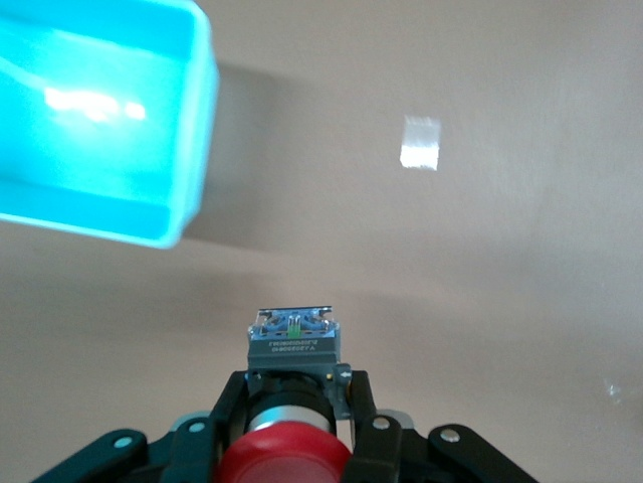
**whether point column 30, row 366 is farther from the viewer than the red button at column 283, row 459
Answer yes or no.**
yes

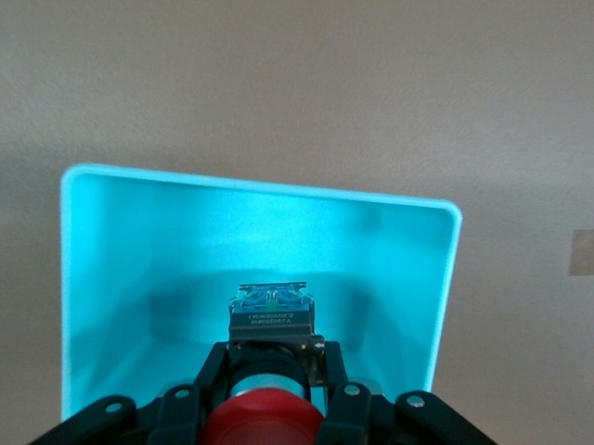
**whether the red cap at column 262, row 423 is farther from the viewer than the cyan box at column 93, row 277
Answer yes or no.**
no

